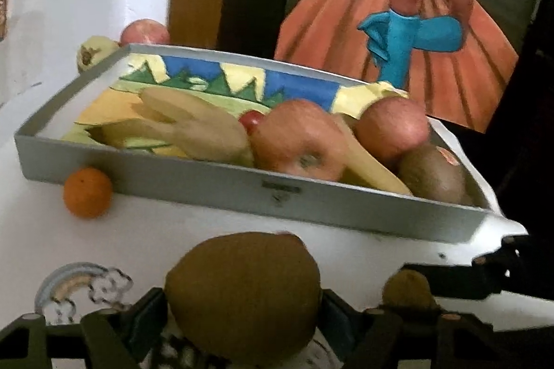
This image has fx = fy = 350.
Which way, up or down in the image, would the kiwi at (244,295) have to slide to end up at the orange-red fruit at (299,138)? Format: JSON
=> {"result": "up"}
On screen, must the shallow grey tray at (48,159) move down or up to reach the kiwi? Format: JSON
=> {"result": "down"}
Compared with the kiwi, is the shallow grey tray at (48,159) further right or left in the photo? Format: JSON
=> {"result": "left"}
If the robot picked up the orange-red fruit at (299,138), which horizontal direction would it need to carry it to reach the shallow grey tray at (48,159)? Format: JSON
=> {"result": "left"}
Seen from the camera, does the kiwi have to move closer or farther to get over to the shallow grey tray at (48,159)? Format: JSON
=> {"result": "farther"}
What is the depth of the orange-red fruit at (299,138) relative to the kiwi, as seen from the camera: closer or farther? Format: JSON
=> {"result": "farther"}
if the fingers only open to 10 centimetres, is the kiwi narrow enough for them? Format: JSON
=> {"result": true}
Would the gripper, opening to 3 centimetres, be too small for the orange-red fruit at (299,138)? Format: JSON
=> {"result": true}
